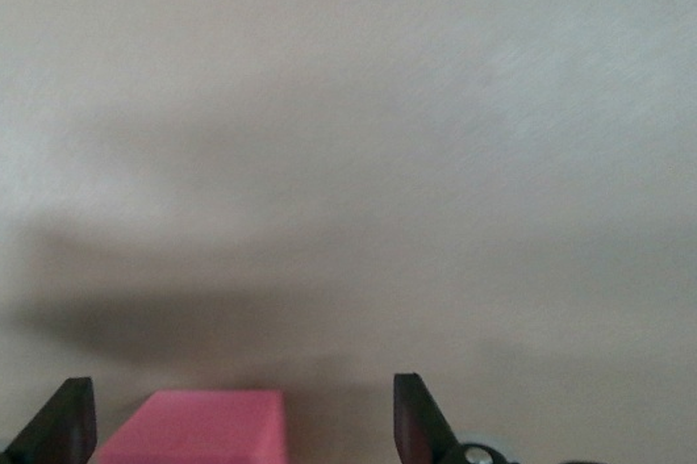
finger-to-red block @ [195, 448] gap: 2.7 cm
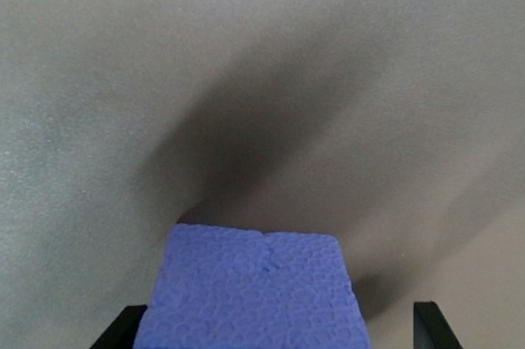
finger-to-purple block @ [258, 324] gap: 5.0 cm
